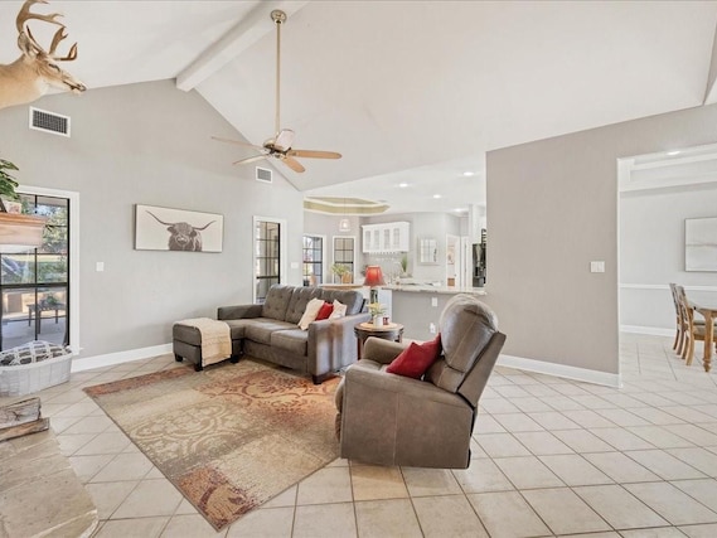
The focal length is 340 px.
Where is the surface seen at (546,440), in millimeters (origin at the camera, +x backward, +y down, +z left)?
(-2408, 1235, -1356)

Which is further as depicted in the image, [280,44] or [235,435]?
[280,44]

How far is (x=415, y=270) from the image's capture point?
366 inches

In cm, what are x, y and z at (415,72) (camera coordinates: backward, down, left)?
(-351, -206, -60)

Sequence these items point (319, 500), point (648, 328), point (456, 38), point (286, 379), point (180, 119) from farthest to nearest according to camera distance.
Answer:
point (648, 328), point (180, 119), point (286, 379), point (456, 38), point (319, 500)

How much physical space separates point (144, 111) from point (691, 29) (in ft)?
18.7

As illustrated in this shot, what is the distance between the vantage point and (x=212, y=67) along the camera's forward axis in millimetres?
4220

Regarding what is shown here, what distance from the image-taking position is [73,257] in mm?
3932

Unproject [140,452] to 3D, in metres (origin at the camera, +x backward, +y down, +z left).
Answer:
(-2.26, 1.22, 1.45)

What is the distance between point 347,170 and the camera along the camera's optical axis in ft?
17.4

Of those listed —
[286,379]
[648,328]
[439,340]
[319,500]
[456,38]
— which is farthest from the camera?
[648,328]

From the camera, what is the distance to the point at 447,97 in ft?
12.0

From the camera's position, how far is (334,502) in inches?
70.4

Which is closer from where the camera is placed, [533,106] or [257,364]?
[533,106]

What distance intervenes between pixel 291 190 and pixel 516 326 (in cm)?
439

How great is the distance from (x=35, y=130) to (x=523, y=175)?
545cm

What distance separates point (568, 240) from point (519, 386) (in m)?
1.67

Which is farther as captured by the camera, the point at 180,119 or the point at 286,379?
the point at 180,119

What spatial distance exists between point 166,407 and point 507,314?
372 cm

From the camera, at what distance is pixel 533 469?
2.07m

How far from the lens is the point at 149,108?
4515 millimetres

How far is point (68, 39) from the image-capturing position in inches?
117

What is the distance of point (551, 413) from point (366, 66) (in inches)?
152
